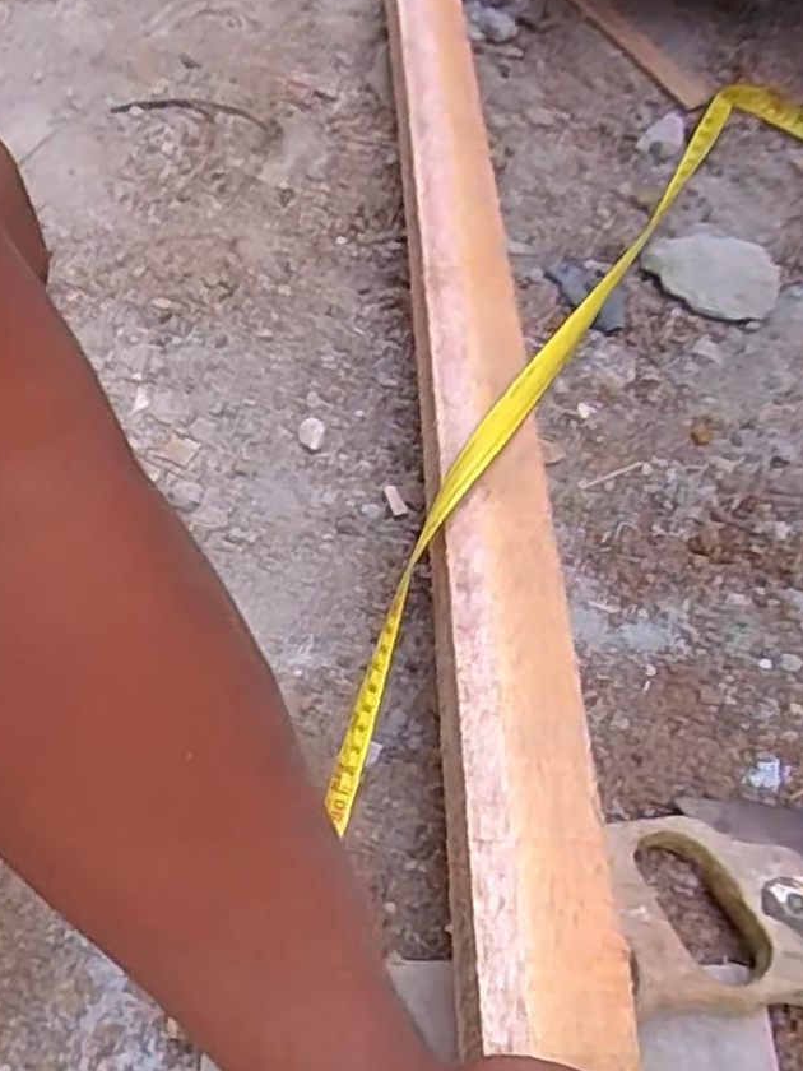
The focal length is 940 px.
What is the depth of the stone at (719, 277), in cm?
69.9
